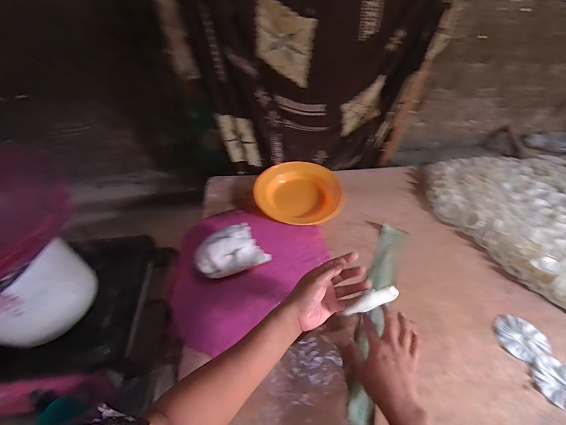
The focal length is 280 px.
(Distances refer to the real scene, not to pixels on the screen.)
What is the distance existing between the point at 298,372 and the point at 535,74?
3.388 feet

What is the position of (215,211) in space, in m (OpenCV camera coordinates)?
(-0.172, -0.002, 0.709)

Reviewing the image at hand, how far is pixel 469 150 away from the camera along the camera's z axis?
991mm

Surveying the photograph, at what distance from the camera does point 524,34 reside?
28.69 inches

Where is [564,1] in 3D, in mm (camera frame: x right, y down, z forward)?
(684, -511, 673)

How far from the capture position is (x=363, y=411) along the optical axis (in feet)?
1.44

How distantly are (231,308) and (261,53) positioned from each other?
511 mm

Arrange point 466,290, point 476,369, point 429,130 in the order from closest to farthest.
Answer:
point 476,369
point 466,290
point 429,130

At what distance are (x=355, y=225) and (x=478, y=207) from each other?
294 millimetres

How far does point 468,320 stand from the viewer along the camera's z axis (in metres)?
0.54

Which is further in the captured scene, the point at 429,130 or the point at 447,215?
the point at 429,130

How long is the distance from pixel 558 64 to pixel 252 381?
3.690 feet

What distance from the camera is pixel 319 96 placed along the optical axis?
64.9 cm

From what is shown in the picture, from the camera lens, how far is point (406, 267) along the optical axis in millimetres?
607

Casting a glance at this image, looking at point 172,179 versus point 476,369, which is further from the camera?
point 172,179

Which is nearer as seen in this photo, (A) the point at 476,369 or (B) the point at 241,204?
(A) the point at 476,369

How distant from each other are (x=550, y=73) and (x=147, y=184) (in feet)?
4.17

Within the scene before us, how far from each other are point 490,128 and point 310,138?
658 mm

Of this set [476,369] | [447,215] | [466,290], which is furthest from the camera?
[447,215]

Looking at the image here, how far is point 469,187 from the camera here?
2.291 ft

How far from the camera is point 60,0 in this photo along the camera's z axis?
0.49 metres

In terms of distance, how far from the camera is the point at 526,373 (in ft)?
1.57

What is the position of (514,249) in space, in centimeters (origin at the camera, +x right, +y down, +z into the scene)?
(50.0, 8.0, 59.8)
